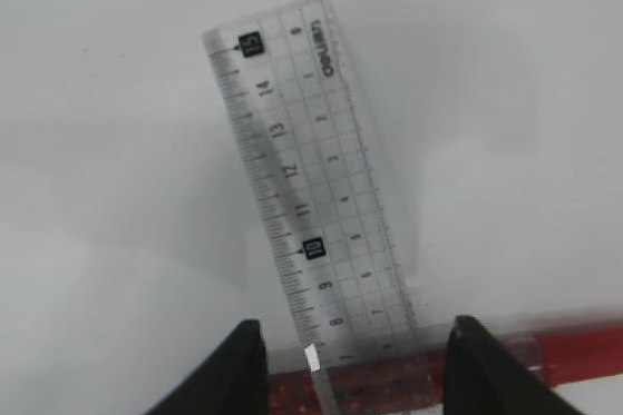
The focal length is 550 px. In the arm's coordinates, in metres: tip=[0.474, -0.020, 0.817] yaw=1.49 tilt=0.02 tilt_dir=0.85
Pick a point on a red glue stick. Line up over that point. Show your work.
Red glue stick: at (557, 352)
Going straight down, the gripper lands at: (350, 280)
Offset right in the image ≈ 0.055 m
Offset up in the image ≈ -0.019 m
Image right, in the arm's axes = (cos(yaw), sin(yaw)) = (cos(1.49), sin(1.49)) = (0.081, 0.997)
Image up, in the arm's axes = (-sin(yaw), cos(yaw)) = (-0.997, 0.081)
Move = offset right × image right + offset up × image up = 0.055 × (0.081, 0.997) + (-0.019) × (-0.997, 0.081) = (0.023, 0.053) m
Goal = tip + move = (0.474, -0.020) + (0.023, 0.053) = (0.497, 0.033) m
Length of the move = √(0.023² + 0.053²) = 0.058 m
Lined up to begin with (within 0.02 m)? 0.058 ≥ 0.02, so no
